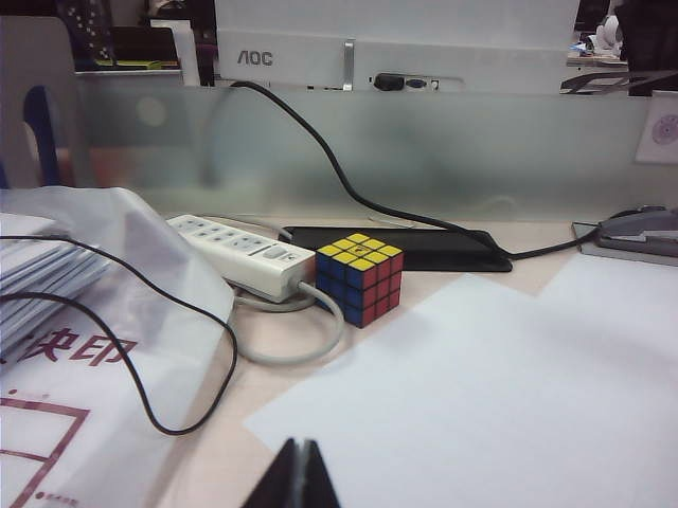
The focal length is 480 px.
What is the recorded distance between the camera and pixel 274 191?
25.06 inches

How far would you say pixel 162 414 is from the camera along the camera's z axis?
0.296m

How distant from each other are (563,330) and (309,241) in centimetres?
28.1

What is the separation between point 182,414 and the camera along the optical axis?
0.990 feet

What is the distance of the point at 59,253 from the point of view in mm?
355

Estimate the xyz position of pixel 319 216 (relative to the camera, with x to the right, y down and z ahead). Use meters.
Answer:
(-0.039, -0.053, 0.654)

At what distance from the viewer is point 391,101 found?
583 mm

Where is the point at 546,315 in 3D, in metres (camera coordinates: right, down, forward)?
(0.182, 0.056, 0.445)

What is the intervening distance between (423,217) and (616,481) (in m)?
0.370

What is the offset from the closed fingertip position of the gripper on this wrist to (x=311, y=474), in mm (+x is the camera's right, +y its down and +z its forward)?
(3, 1, -9)

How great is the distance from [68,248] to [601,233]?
550 millimetres

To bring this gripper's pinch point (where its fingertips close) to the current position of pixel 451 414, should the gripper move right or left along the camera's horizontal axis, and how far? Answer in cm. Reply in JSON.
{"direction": "right", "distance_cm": 8.0}

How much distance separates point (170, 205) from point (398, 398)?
43.9cm

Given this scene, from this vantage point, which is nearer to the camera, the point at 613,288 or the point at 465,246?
the point at 613,288

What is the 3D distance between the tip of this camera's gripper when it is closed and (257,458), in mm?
221

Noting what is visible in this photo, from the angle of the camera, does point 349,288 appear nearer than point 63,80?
Yes

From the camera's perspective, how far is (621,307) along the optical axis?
1.513 feet

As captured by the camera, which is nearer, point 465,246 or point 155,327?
point 155,327

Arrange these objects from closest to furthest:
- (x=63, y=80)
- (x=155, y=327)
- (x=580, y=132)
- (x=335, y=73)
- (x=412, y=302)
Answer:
(x=155, y=327) → (x=412, y=302) → (x=63, y=80) → (x=580, y=132) → (x=335, y=73)

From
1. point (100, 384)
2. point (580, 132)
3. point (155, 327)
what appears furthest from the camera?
point (580, 132)

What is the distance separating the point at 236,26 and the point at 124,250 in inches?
19.09

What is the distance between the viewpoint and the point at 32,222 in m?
0.394

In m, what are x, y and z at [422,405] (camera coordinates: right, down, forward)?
(0.052, 0.106, 0.337)

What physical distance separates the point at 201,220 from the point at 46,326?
0.697ft

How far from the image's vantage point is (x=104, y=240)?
444 millimetres

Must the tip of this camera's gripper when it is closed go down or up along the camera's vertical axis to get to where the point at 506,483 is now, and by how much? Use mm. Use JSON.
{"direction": "down", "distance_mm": 95}

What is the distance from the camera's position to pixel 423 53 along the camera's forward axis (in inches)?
27.71
